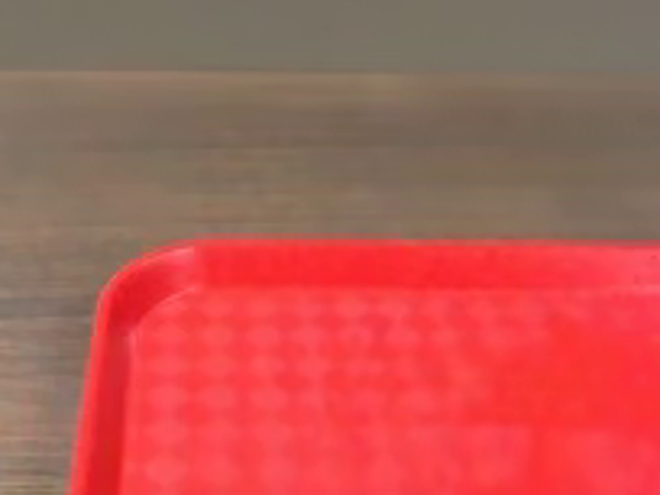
Question: I need to know if the point at (134, 286) is closer than 30 inches to the camera. Format: JSON
Answer: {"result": true}

Question: Distance of the point at (519, 380) from the lens, in inches? No need to be exact. Format: JSON
Answer: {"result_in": 15}

Question: Is the point at (334, 386) less than 8 inches from the camera? Format: JSON
Answer: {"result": false}

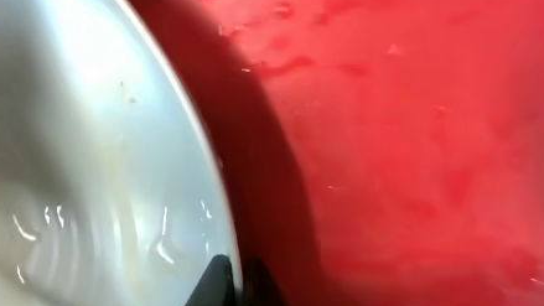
Question: I need to know if the point at (88, 123) is closer than 2.2 inches to the camera. Format: JSON
Answer: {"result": false}

Question: Distance of the point at (60, 26) from the lens, in inches? No need to be exact. Format: JSON
Answer: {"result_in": 4}

Question: Is the point at (543, 27) less than 3.9 inches from the camera? Format: JSON
Answer: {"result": true}

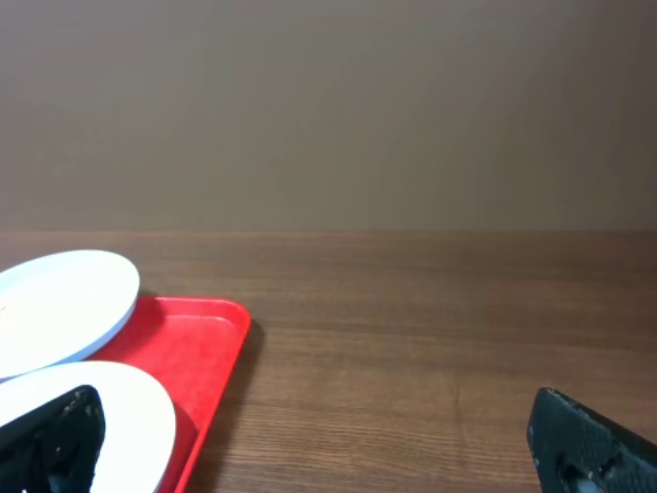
Question: I need to know if the point at (301, 449) is closer than 8 inches to the camera. Format: JSON
Answer: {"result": false}

Question: Distance of the point at (301, 78) from the lens, in inches? No need to be exact. Format: JSON
Answer: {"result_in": 21}

Question: Is the point at (534, 234) less than 30 inches from the camera? Format: JSON
Answer: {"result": true}

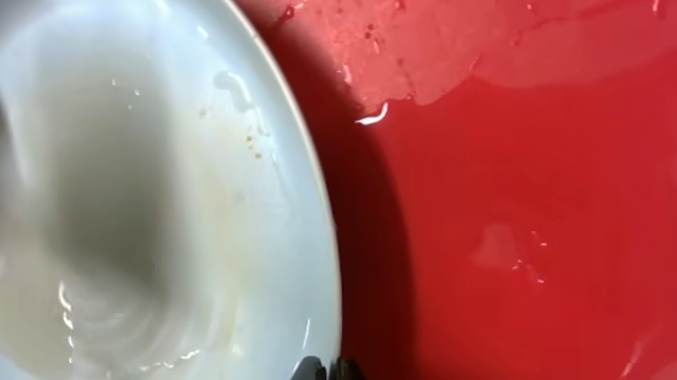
Question: I need to know if the point at (108, 342) is closer than 2.9 inches to the camera. Format: JSON
Answer: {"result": false}

Question: Distance of the point at (190, 312) from the lens, in inches? No need to be exact. Format: JSON
Answer: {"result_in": 5}

Question: Is the point at (409, 40) less than 5 inches from the camera? Format: JSON
Answer: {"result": true}

